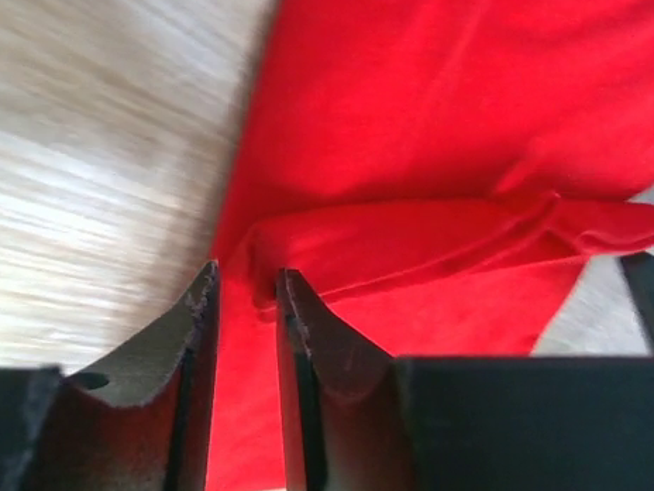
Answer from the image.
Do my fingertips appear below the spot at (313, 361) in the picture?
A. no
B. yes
A. no

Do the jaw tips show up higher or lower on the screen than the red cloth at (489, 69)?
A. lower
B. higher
A. lower

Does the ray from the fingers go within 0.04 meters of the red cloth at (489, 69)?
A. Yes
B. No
B. No

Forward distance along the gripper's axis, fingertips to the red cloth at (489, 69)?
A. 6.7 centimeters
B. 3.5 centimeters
A. 6.7 centimeters

